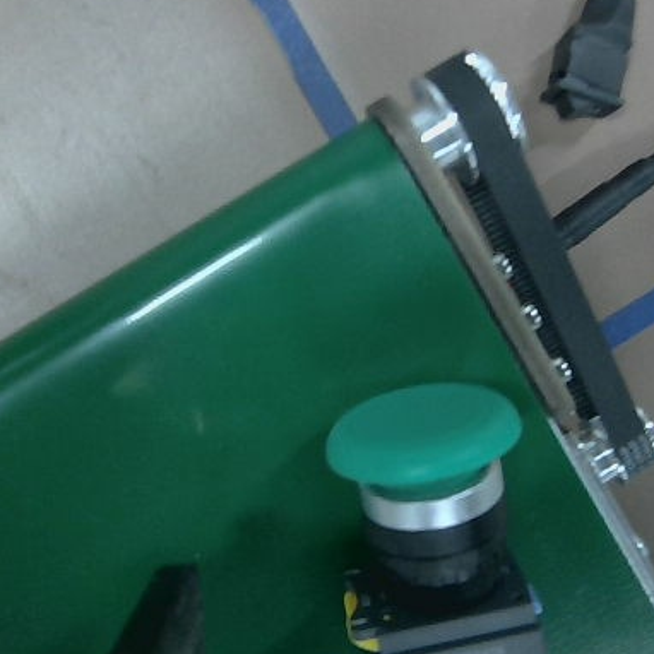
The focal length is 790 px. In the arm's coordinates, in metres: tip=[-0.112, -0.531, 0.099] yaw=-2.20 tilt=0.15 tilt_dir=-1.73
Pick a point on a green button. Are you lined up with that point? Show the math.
Green button: at (416, 442)
Where the gripper would land: (430, 565)
Error right in the picture ≈ -0.002 m
Error up in the picture ≈ 0.026 m
Picture right, in the arm's axes = (cos(yaw), sin(yaw)) = (cos(-2.20), sin(-2.20)) = (-0.589, -0.808)
Picture up, in the arm's axes = (-sin(yaw), cos(yaw)) = (0.808, -0.589)
Move = error right × picture right + error up × picture up = -0.002 × (-0.589, -0.808) + 0.026 × (0.808, -0.589) = (0.022, -0.014) m
New position = tip + move = (-0.112, -0.531) + (0.022, -0.014) = (-0.090, -0.545) m
Distance to move = √(0.022² + (-0.014)²) = 0.026 m
Lined up (within 0.02 m)? 0.026 ≥ 0.02, so no
